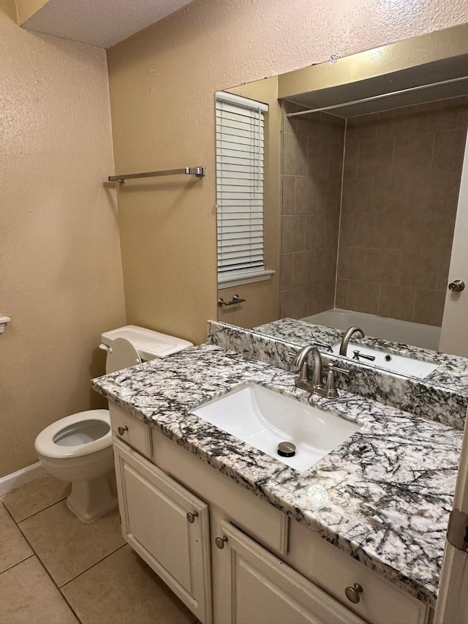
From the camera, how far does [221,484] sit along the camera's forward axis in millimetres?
1060

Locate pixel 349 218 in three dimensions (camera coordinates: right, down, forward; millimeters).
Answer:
(380, -307, 1331)

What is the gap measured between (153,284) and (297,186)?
994mm

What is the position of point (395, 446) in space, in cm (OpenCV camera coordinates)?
(41, 34, 103)

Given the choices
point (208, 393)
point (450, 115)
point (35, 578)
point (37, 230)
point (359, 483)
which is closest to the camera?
point (359, 483)

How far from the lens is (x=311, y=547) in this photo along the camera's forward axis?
2.85 ft

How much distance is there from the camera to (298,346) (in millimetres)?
1500

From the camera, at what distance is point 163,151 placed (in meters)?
1.87

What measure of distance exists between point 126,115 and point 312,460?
1808mm

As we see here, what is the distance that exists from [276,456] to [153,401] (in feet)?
1.37

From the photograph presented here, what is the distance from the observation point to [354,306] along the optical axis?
138cm

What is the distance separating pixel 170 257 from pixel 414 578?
1599 mm

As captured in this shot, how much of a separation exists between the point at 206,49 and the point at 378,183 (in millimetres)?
891

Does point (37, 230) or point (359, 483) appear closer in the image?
point (359, 483)

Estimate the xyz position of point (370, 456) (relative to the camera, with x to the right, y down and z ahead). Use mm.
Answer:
(335, 354, 999)

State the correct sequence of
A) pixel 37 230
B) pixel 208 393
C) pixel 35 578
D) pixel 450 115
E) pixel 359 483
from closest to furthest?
pixel 359 483, pixel 450 115, pixel 208 393, pixel 35 578, pixel 37 230

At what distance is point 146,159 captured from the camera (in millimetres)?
1970

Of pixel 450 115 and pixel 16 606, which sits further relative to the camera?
pixel 16 606

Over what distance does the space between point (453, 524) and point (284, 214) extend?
46.8 inches

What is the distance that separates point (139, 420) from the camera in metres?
1.33

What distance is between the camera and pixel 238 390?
4.63ft

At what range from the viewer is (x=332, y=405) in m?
1.24

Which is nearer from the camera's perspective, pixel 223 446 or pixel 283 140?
pixel 223 446
